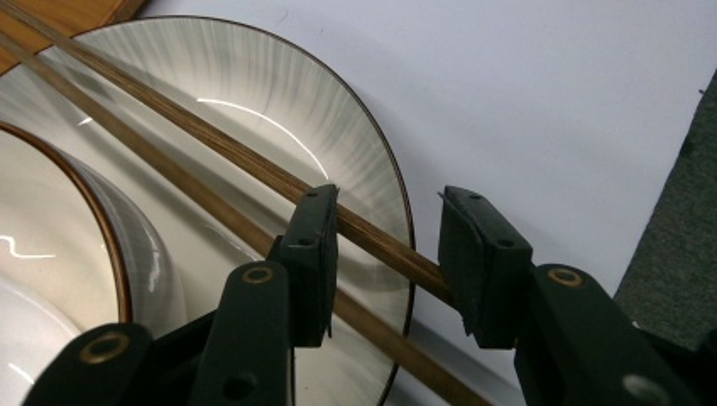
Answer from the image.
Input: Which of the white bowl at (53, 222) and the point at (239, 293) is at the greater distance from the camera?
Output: The more distant is the white bowl at (53, 222).
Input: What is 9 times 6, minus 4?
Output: It is 50.
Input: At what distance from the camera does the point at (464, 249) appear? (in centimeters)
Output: I'd estimate 8.6 centimetres.
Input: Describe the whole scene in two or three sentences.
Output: A pale plate with a dark rim sits on a white surface, with a bowl resting on it at the left. Two long, thin brown sticks that look like chopsticks lie diagonally across the plate. The black jaws of a gripper reach in from the bottom of the view.
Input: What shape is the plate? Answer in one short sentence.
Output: The plate is round.
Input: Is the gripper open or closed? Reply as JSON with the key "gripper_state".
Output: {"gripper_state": "open"}
